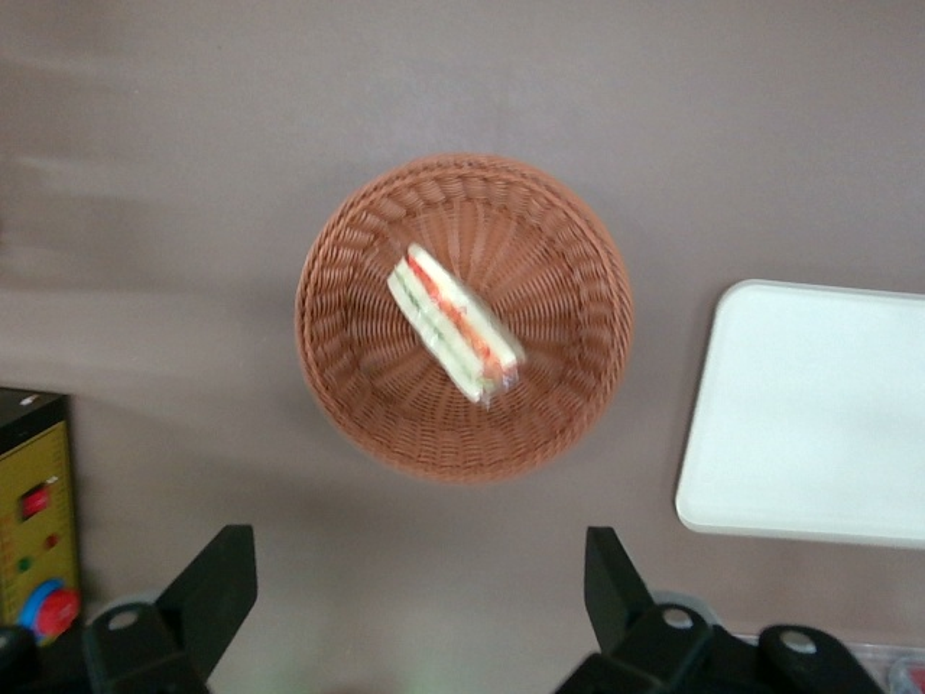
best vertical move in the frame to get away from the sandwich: down
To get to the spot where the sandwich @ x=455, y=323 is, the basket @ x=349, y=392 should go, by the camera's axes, 10.3 cm to the right, 6.1 cm up and 8.1 cm back.
